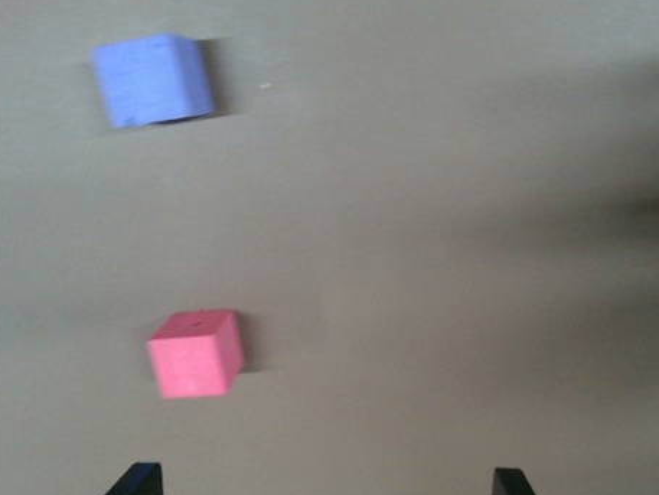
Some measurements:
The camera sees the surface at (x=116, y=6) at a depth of 47.6cm.
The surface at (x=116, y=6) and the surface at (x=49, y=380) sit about 37.1cm from each other.
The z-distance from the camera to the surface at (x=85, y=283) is 55.2cm.
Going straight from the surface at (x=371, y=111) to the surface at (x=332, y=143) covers 4.2cm.
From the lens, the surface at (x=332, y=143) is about 48.7cm away.
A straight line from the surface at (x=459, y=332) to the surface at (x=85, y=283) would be 36.2cm long.
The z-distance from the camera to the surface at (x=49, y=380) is 58.8cm.
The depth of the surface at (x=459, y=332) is 52.2cm.
